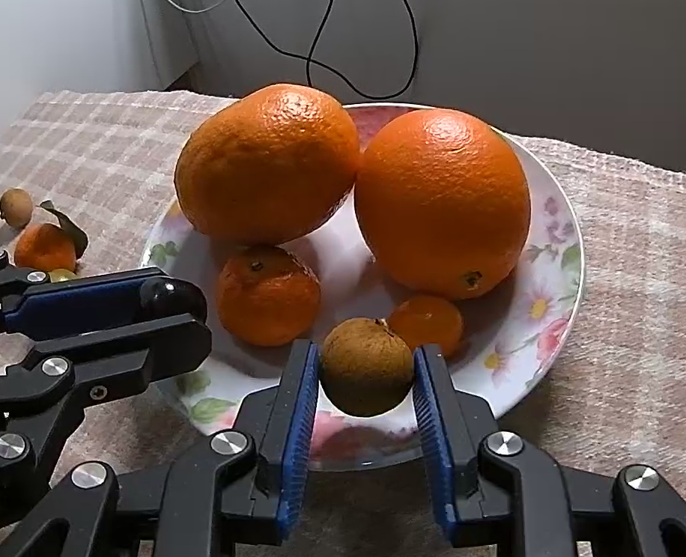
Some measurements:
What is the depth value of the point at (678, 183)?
7.9 inches.
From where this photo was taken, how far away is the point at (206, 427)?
5.3 inches.
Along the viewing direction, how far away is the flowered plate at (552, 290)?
5.8 inches.
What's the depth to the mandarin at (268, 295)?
6.3 inches.
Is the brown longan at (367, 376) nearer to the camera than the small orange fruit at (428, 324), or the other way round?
The brown longan.
